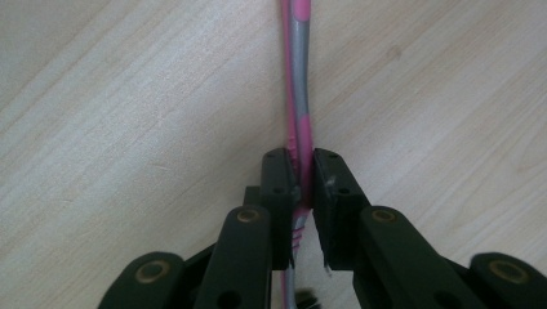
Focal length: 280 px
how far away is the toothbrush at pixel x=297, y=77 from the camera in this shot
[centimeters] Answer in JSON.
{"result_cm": 9.9}
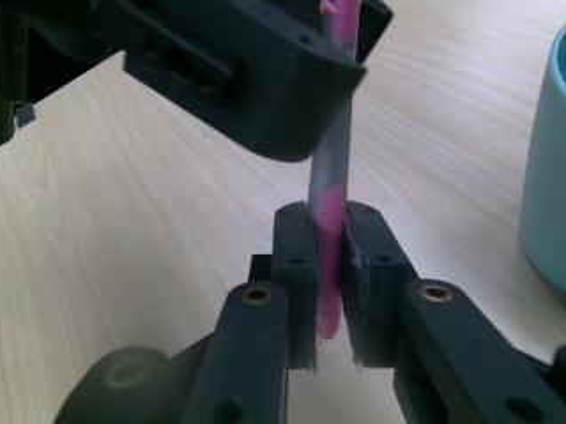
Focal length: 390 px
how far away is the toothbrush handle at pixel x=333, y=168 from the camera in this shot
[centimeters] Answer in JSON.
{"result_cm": 7.8}
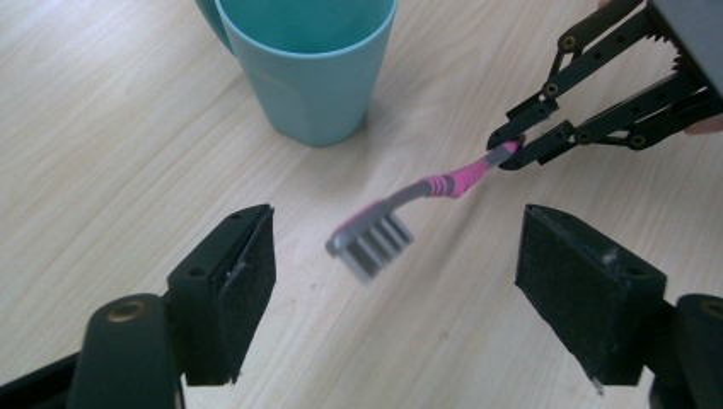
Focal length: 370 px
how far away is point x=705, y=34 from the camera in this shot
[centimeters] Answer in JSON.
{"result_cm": 14.4}
